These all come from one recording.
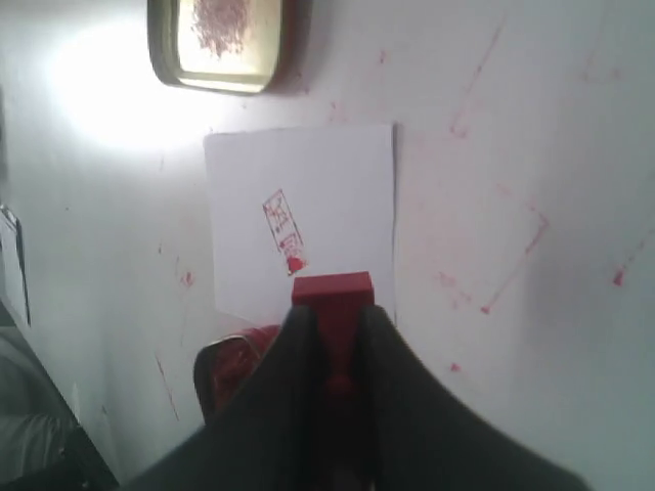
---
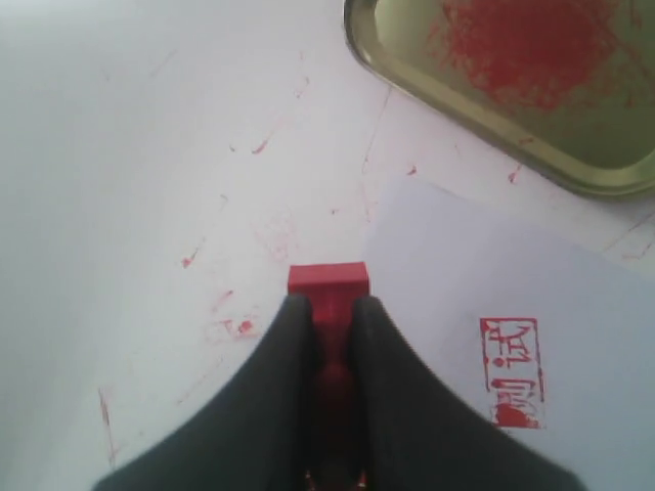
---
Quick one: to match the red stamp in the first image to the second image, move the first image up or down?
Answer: Down
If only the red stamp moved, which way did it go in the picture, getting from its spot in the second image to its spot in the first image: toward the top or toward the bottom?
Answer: Toward the top
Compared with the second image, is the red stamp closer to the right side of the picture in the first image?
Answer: No
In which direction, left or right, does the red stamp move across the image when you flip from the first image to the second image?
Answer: Right
